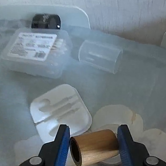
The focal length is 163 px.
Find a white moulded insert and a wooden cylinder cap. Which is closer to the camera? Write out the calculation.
White moulded insert: at (61, 110), depth ≈ 16.0 cm
Wooden cylinder cap: at (95, 147), depth ≈ 10.7 cm
Depths: 10.7 < 16.0
Closer: wooden cylinder cap
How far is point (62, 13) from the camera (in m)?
0.195
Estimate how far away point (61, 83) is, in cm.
17.9
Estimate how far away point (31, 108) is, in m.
0.162
